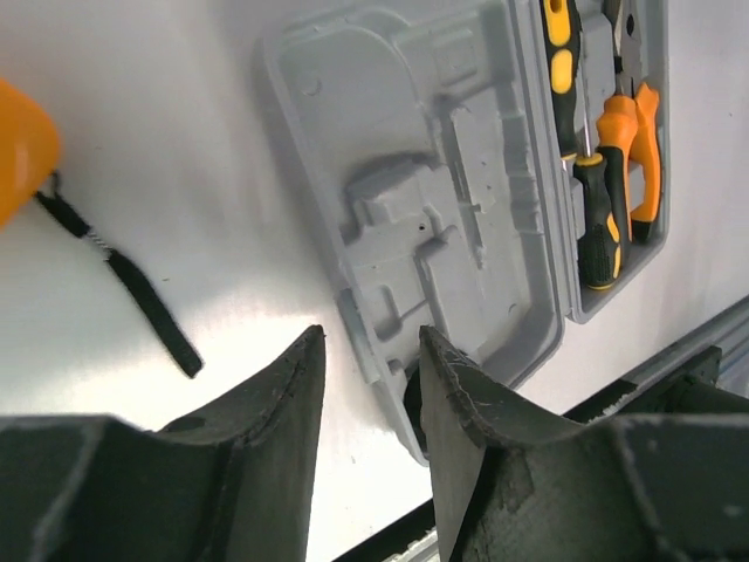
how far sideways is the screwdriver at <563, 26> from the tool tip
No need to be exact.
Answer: I'd say 9 cm right.
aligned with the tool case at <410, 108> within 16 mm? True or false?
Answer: false
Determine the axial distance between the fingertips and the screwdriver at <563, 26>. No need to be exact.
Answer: Close to 14 cm.
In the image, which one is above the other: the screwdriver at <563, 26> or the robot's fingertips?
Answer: In the image, the screwdriver at <563, 26> is above the robot's fingertips.
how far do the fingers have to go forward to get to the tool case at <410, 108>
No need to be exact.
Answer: 9 cm along the approach axis.
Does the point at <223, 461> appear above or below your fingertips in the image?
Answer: The point at <223, 461> appears below the fingertips in the image.
